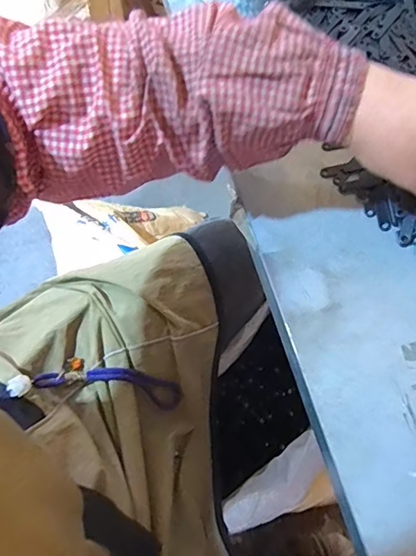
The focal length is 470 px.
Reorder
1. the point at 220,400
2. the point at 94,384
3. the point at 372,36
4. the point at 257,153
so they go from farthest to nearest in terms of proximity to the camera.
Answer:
the point at 220,400 > the point at 94,384 > the point at 372,36 > the point at 257,153

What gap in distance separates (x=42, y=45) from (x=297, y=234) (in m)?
0.214

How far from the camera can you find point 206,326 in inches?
20.68

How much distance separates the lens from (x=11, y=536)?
236 millimetres

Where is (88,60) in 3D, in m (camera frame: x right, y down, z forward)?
(-0.067, -0.123, 0.261)

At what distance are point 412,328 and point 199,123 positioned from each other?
0.205 m

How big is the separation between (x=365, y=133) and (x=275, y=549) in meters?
0.891

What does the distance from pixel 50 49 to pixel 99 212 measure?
778 mm

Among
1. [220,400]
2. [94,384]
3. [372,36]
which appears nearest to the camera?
[372,36]

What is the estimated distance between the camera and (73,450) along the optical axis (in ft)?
1.392

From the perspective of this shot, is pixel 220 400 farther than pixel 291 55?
Yes

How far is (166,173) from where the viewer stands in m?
0.333

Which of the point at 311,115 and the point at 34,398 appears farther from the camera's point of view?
the point at 34,398

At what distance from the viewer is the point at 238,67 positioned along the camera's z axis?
0.251 meters

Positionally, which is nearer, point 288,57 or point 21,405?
point 288,57

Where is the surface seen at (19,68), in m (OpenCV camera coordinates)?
(-0.103, -0.114, 0.254)

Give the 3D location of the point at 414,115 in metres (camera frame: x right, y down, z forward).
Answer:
(0.118, -0.093, 0.257)

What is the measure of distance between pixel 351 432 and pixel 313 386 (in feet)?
0.119

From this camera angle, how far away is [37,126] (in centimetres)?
26.9

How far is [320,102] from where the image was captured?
26.1 centimetres

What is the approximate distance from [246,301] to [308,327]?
0.766 ft

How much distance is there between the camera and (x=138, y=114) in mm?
265

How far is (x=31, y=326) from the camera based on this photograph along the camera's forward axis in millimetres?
516
